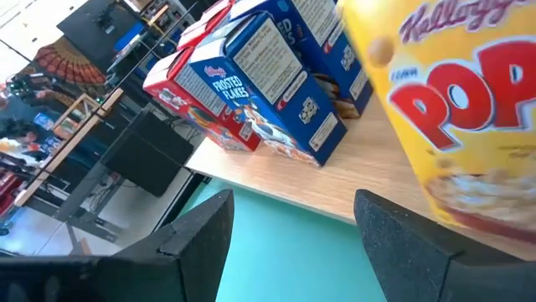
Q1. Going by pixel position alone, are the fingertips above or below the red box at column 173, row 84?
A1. Below.

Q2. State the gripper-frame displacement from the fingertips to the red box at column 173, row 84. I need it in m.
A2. Left 0.097 meters, up 0.031 meters, forward 0.152 meters.

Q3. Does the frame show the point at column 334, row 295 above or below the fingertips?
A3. Below.

